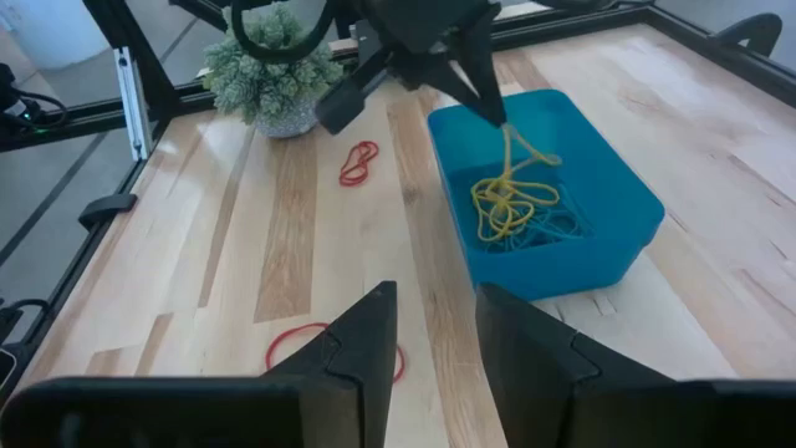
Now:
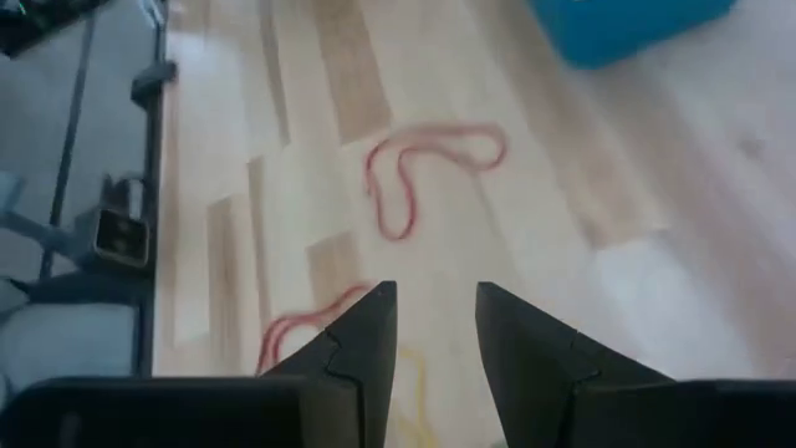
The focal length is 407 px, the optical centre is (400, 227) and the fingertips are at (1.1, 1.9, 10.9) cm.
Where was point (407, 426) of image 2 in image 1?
out of view
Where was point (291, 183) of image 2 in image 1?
[189, 351]
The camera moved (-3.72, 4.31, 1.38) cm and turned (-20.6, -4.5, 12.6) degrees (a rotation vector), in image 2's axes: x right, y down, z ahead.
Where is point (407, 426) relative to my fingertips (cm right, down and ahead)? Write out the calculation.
Match in image 1: out of view, so can't triangulate
Depth by eye ≈ 23.1 cm
Right of the camera = (x − centre x) × depth ÷ focal length = (407 − 400) × 23.1 ÷ 407 = 0.4 cm
Down from the camera = (y − centre y) × depth ÷ focal length = (426 − 227) × 23.1 ÷ 407 = 11.3 cm
Offset = (right, down, depth) − fingertips = (0.4, 11.3, 23.1) − (1.1, 1.9, 10.9) = (-0.7, 9.4, 12.2) cm
Between the fingers? no
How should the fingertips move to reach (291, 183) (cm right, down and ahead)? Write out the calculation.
Match in image 1: (189, 351)
Lens distortion: small
Corrected for the turn = (189, 351) rotated by (20.6, 4.5, -12.6) degrees = (252, 236)
Shift in y = 236 − 183 = 53 px
Pixels from centre = 236 − 227 = 9 px
Depth = (focal length × move down − pixels from centre × move ahead) ÷ shift = (407 × 4.31 − 9 × 1.38) ÷ 53 = (1754.17 − 12.42) ÷ 53 = 1741.75 ÷ 53 = 32.9 cm
Right of the camera = (x − centre x) × depth ÷ focal length = (291 − 400) × 32.9 ÷ 407 = -8.8 cm
Down from the camera = (y − centre y) × depth ÷ focal length = (183 − 227) × 32.9 ÷ 407 = -3.6 cm
Offset = (right, down, depth) − fingertips = (-8.8, -3.6, 32.9) − (1.1, 1.9, 10.9) = (-9.9, -5.5, 22.0) cm
Between the fingers? no
